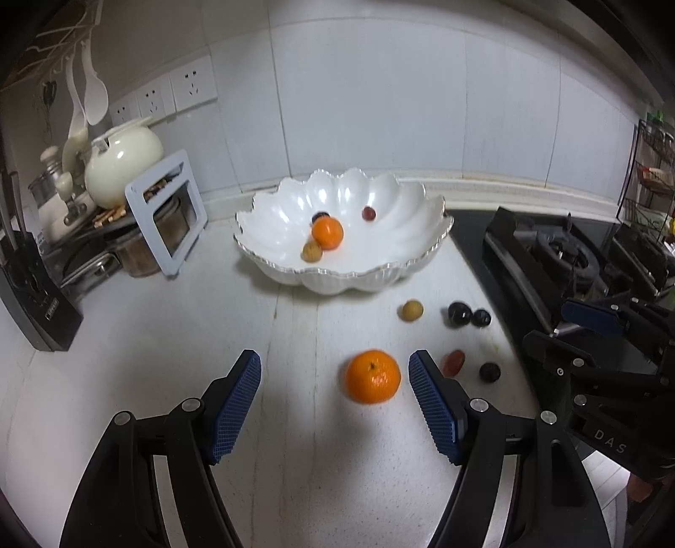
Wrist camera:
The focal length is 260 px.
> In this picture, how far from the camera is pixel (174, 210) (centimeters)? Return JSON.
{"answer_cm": 36.6}
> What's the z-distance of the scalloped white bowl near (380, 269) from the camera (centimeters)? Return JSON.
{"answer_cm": 22.7}
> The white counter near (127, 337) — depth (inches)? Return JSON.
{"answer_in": 10.9}
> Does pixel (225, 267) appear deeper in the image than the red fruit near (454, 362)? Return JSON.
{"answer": true}
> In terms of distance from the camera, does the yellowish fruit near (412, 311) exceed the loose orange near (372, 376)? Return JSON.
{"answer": true}
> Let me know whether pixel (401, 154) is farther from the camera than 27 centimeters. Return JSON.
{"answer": true}
